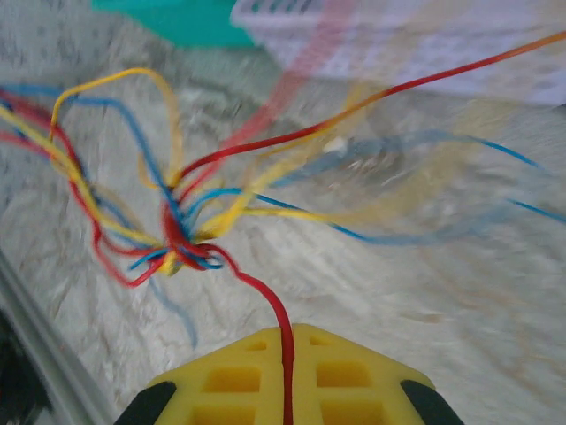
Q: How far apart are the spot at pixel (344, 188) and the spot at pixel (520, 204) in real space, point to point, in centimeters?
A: Approximately 11.6 cm
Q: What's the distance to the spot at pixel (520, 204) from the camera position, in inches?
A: Approximately 8.2 in
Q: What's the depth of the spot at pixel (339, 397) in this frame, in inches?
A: Approximately 2.3 in
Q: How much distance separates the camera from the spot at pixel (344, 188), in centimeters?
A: Approximately 27.1 cm
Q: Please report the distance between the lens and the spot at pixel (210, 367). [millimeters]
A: Approximately 70 mm
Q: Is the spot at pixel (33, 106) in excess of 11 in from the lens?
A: Yes
